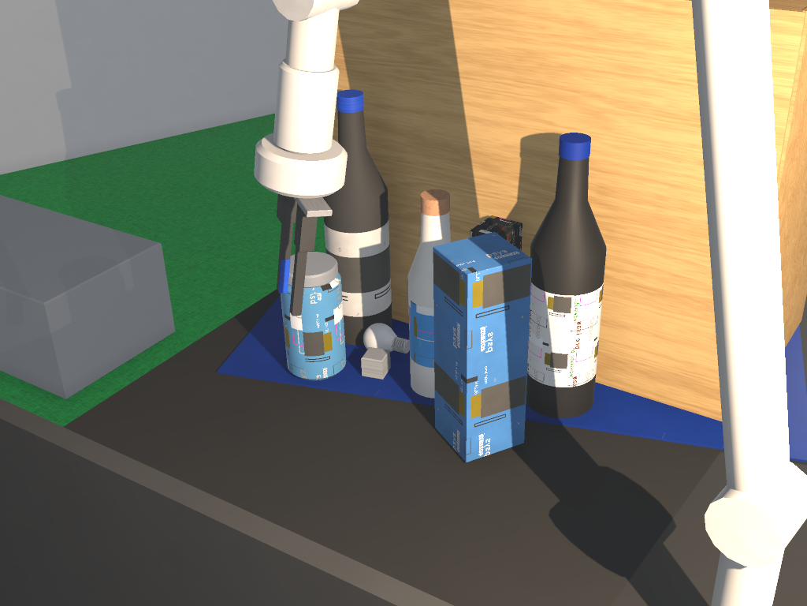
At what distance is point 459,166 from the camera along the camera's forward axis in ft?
3.582

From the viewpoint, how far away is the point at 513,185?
3.487ft

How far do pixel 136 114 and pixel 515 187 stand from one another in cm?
343.3

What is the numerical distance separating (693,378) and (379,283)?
14.66 inches

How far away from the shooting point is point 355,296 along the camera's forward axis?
116.1cm

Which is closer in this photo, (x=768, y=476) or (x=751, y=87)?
(x=751, y=87)

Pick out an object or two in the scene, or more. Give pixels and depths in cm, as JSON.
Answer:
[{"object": "bulb", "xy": [384, 338], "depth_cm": 115.2}, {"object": "jar", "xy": [316, 322], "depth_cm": 108.5}]

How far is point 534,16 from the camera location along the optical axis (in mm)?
966

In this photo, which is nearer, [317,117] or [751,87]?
[751,87]

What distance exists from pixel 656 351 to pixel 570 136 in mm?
261

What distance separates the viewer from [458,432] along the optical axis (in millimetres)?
991

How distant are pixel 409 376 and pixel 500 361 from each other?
0.202 meters

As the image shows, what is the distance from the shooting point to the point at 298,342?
1.102 metres

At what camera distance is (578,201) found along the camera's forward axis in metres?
0.956

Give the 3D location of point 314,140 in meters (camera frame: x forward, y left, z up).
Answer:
(0.857, 0.077, 0.141)

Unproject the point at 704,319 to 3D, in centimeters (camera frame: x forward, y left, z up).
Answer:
(100.2, -30.7, -1.6)

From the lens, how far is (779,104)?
0.871m

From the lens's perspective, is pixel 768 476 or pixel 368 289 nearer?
pixel 768 476
